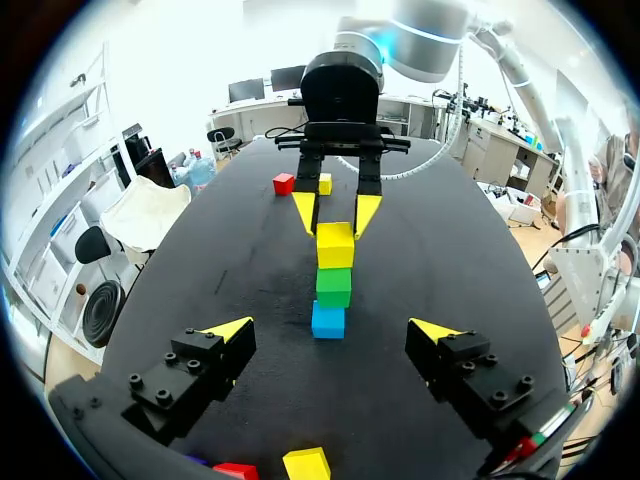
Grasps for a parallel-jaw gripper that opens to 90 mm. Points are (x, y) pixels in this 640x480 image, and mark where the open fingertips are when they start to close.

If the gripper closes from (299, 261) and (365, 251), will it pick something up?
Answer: Yes

